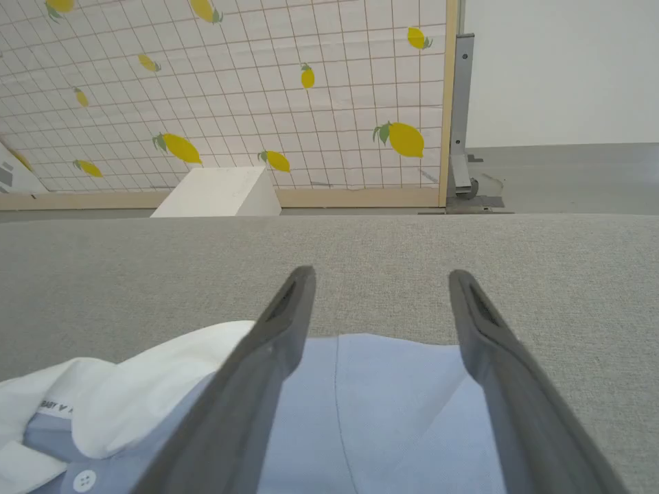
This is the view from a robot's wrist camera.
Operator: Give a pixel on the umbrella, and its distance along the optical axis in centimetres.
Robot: I don't see the umbrella anywhere in the frame.
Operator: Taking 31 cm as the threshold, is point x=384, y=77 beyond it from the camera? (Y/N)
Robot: Y
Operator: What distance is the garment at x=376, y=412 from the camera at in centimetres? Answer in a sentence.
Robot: The camera is 20.5 cm from the garment at x=376, y=412.
